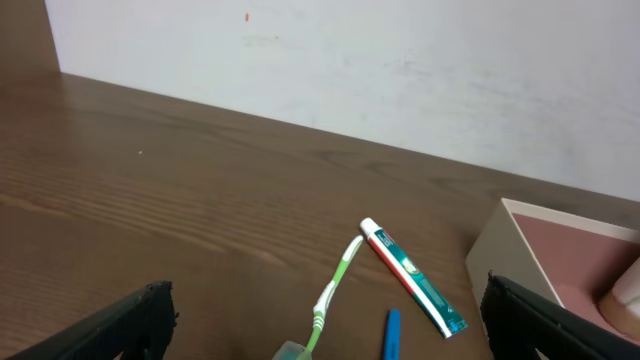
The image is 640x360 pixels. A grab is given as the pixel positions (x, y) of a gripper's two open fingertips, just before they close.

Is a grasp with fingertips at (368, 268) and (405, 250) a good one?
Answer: Yes

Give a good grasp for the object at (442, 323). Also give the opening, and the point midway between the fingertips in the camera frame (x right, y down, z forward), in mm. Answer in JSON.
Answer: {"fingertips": [[368, 271], [441, 282]], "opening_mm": 79, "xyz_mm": [84, 98, 332]}

